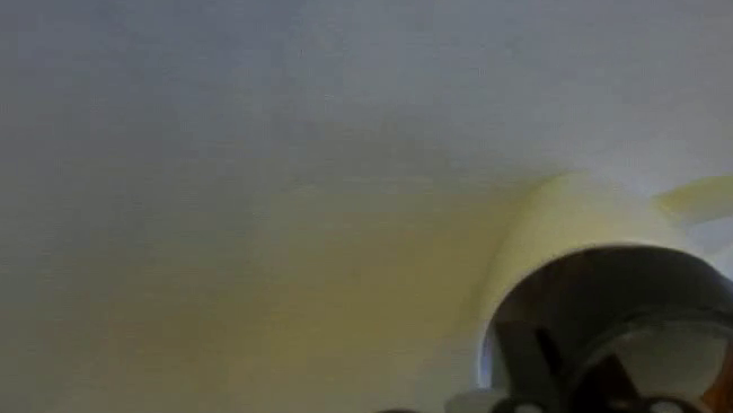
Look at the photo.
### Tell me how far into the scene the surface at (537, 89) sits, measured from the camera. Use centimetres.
I'd say 32.3 cm.

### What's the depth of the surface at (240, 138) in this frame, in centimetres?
About 35.3 cm from the camera.

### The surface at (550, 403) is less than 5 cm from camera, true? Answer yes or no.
no

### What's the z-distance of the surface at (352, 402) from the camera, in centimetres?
Around 38.6 cm.

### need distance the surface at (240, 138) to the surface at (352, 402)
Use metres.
My estimate is 0.134 m.

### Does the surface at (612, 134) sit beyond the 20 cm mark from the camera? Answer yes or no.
yes

